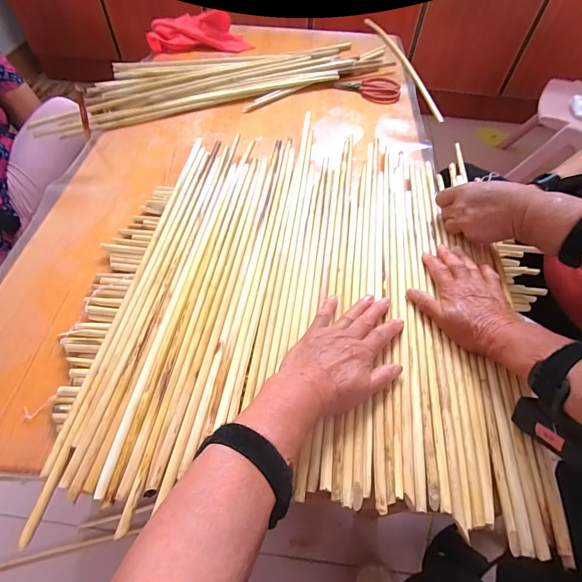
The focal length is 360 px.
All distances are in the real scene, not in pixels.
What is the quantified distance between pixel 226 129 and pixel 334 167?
224mm

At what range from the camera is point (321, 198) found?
531mm

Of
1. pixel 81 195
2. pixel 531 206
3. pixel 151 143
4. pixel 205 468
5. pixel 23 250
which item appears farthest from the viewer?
pixel 151 143

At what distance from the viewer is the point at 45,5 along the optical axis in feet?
3.89

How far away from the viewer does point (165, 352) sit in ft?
1.24

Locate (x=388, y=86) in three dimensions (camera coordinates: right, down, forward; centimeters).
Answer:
(20.2, -42.3, 74.5)

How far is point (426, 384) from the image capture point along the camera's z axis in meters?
0.37

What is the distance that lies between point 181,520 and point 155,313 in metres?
0.25

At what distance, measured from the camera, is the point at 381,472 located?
1.047 ft

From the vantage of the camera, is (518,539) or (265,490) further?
(518,539)

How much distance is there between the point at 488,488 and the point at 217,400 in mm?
256

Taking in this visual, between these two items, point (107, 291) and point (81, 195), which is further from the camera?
point (81, 195)

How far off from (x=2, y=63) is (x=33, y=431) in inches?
30.17

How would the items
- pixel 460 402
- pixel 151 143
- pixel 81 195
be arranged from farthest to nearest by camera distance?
pixel 151 143
pixel 81 195
pixel 460 402

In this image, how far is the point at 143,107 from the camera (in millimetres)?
662

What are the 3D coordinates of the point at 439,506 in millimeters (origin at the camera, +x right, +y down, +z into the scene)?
(129, 186, 311)

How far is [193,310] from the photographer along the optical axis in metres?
0.41

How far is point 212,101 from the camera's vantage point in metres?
0.68

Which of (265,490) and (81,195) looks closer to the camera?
(265,490)

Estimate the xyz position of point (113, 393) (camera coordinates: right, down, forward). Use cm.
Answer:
(-17.3, 10.0, 35.0)

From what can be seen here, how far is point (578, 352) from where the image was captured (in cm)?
28.1

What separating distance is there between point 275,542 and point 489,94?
1570 mm

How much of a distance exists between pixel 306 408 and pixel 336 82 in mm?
699
